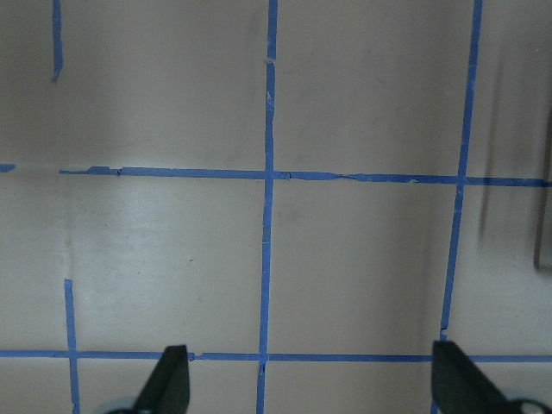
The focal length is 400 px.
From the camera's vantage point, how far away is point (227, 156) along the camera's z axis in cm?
48.1

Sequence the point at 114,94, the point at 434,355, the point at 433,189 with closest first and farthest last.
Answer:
the point at 434,355
the point at 114,94
the point at 433,189

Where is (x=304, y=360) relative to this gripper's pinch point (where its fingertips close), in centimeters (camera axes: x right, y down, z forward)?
(2.0, 14.9, 37.1)

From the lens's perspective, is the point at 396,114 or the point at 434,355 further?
the point at 396,114

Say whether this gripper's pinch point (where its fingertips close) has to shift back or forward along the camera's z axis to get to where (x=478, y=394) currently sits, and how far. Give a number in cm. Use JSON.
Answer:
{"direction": "back", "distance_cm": 4.8}

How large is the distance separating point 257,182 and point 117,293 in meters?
0.227

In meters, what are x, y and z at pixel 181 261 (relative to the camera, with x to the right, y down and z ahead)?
(-0.125, 0.072, 0.501)

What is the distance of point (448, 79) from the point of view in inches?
18.71

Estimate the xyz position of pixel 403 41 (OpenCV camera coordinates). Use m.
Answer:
(0.143, -0.190, 0.466)

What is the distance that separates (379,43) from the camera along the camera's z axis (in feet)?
1.526

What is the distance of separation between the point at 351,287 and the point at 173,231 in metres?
0.237

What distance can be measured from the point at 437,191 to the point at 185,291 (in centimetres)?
34.3

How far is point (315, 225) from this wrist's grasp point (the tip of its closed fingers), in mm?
343

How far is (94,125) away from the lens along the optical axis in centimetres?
46.8

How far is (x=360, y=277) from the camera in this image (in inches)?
20.22

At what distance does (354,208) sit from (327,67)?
17.2 centimetres

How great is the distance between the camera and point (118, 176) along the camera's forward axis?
0.480 metres

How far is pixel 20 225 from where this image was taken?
485 mm

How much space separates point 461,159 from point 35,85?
1.687ft

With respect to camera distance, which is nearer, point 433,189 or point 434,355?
point 434,355

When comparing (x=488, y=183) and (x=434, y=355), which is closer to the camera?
(x=434, y=355)

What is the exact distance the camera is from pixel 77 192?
48.1cm

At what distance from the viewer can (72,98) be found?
0.462m

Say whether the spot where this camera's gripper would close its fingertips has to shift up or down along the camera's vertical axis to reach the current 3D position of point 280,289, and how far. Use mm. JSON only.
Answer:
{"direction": "down", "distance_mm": 49}

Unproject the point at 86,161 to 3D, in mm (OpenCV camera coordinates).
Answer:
(-232, -51, 475)

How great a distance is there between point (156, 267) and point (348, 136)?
28.8 centimetres

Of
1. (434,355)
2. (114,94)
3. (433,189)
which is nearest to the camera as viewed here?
(434,355)
